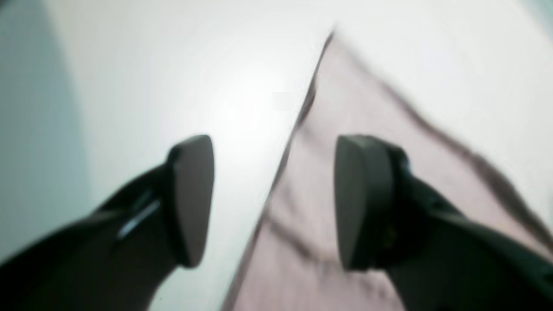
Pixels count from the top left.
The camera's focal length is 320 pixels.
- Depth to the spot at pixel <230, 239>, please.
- 21.9 cm
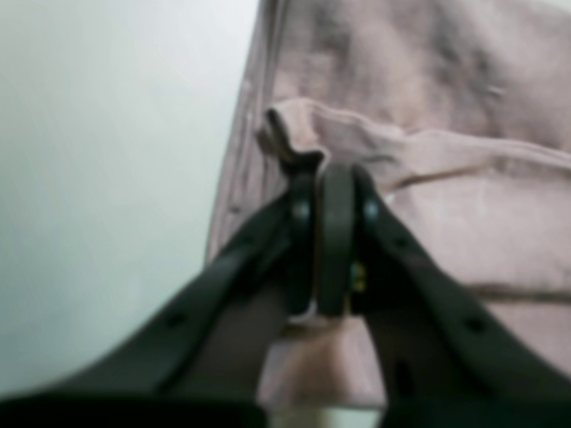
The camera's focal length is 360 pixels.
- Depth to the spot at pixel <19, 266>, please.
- 12.4 cm
